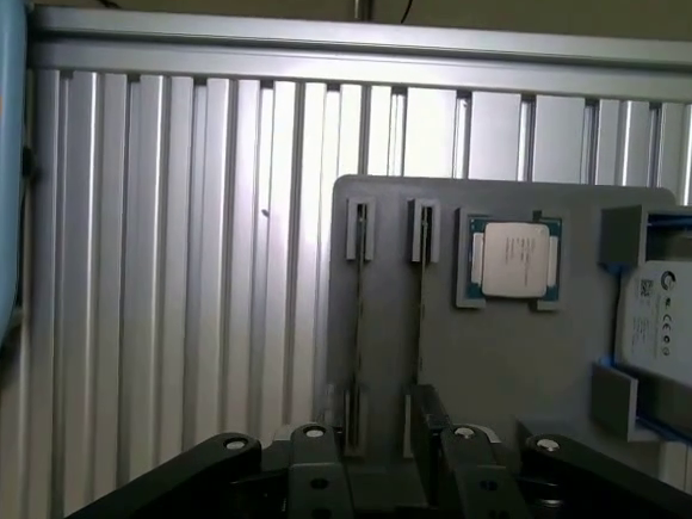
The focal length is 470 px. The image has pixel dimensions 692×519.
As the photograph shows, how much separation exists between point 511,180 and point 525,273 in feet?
0.194

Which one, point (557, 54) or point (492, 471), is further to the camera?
point (557, 54)

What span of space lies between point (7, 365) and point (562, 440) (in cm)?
31.3

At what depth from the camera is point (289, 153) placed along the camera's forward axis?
28.6 centimetres

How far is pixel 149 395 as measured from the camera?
11.23 inches

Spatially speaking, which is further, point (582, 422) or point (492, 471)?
point (582, 422)

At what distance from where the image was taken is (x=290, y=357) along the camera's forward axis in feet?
0.946

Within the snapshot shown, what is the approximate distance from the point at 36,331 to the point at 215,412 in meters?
0.120

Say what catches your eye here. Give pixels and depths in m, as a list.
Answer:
- grey fixture [499, 369]: 0.281 m
- processor chip [513, 259]: 0.266 m
- slatted aluminium table [177, 273]: 0.285 m

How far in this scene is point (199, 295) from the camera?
11.27 inches

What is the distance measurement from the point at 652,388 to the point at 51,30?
1.298ft

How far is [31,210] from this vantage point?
28.1cm

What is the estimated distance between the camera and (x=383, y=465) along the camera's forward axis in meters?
0.280

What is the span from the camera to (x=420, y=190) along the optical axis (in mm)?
279

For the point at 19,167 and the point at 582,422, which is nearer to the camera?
the point at 19,167

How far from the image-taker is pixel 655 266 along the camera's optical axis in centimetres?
24.7

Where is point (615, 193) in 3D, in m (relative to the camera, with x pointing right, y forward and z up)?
(0.162, 0.282, 0.039)

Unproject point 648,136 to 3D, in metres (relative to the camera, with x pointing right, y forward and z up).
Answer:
(0.189, 0.293, 0.077)
